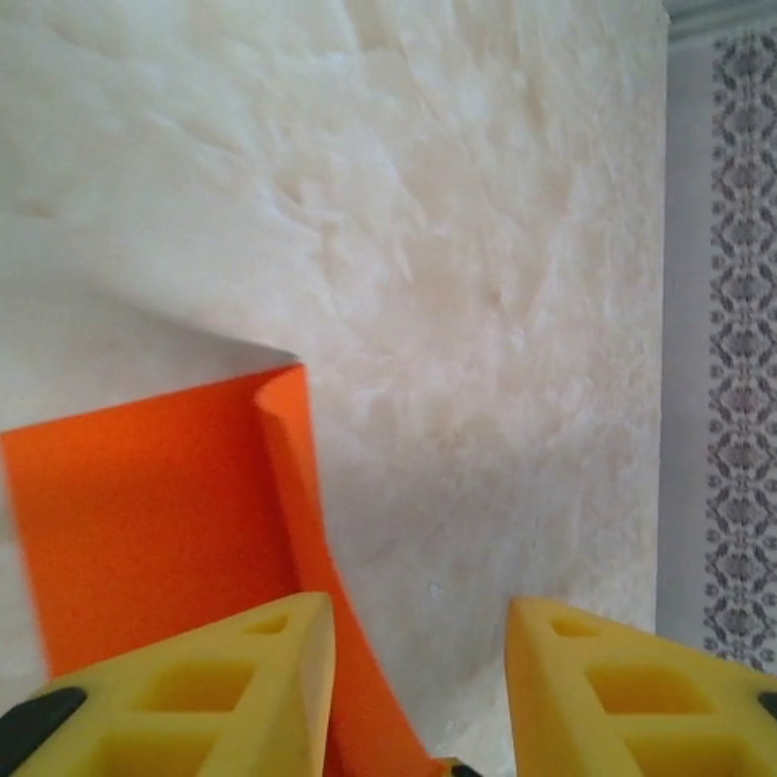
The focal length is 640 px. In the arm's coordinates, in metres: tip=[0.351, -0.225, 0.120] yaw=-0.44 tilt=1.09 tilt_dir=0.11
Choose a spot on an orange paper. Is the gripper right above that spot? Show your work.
Orange paper: at (169, 510)
Where the gripper would land: (42, 542)
Error right in the picture ≈ 0.035 m
Error up in the picture ≈ 0.004 m
Picture right, in the arm's axes = (cos(yaw), sin(yaw)) = (cos(-0.44), sin(-0.44)) = (0.905, -0.426)
Picture up, in the arm's axes = (-sin(yaw), cos(yaw)) = (0.426, 0.905)
Move = error right × picture right + error up × picture up = 0.035 × (0.905, -0.426) + 0.004 × (0.426, 0.905) = (0.033, -0.011) m
Goal = tip + move = (0.351, -0.225) + (0.033, -0.011) = (0.384, -0.236) m
Length of the move = √(0.033² + (-0.011)²) = 0.035 m
Lined up (within 0.02 m)? 0.035 ≥ 0.02, so no
